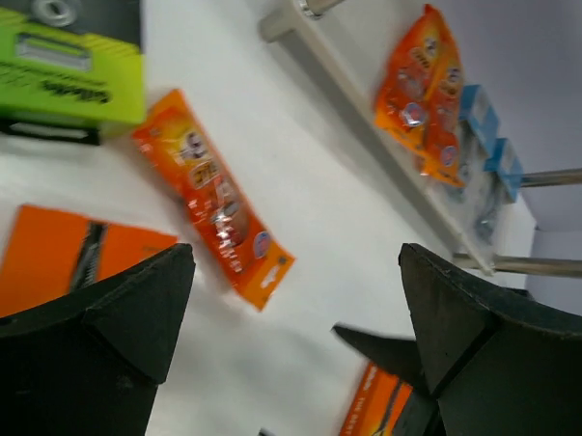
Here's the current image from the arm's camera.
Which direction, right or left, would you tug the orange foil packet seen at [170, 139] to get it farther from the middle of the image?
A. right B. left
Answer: B.
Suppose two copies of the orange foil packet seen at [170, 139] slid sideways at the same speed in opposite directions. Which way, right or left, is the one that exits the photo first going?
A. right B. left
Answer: B.
